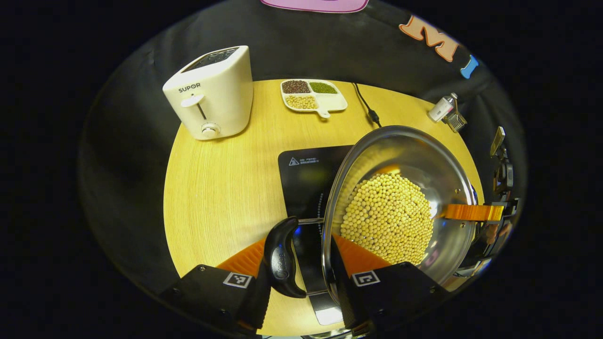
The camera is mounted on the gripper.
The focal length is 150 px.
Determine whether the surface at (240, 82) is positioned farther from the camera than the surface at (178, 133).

No

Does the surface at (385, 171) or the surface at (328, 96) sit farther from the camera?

Farther: the surface at (328, 96)

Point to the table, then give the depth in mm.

(221, 189), 213 millimetres

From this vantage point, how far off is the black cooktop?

198 millimetres from the camera.

